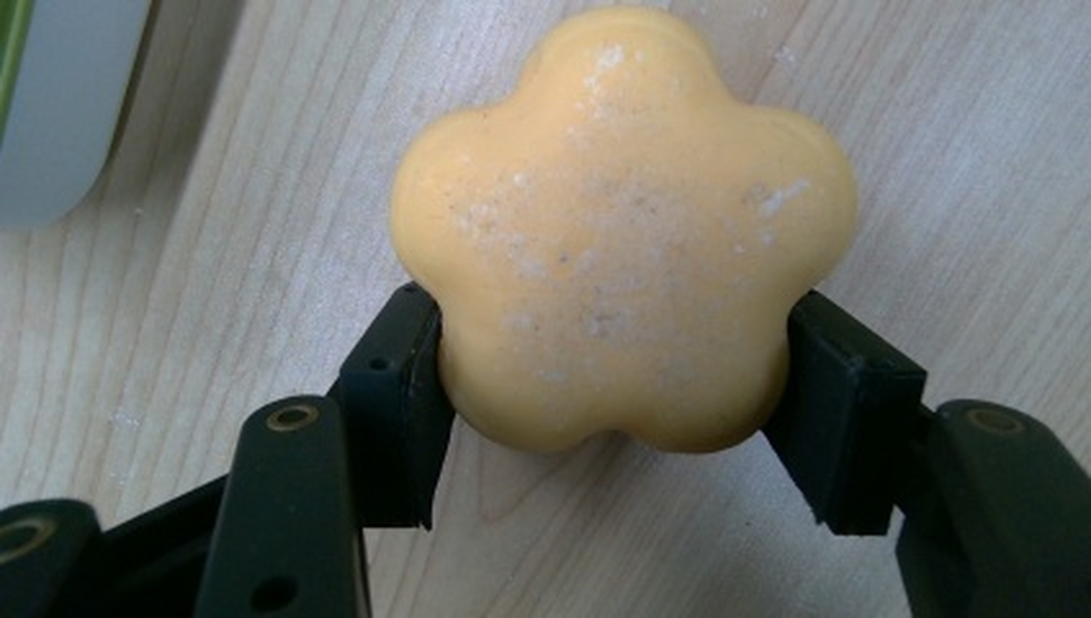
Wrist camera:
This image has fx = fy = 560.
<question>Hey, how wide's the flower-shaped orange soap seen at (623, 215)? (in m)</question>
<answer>0.053</answer>
